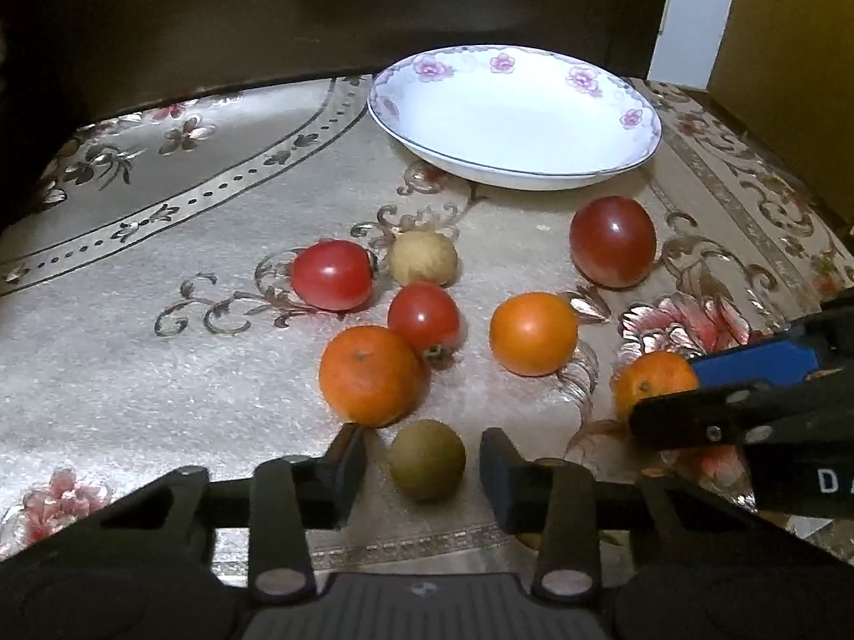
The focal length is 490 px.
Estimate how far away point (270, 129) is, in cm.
30.0
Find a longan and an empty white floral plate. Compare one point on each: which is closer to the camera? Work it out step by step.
Longan: at (427, 458), depth ≈ 14.1 cm
Empty white floral plate: at (615, 88), depth ≈ 28.8 cm
Depths: 14.1 < 28.8
Closer to the camera: longan
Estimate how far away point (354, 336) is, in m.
0.164
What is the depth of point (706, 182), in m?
0.271
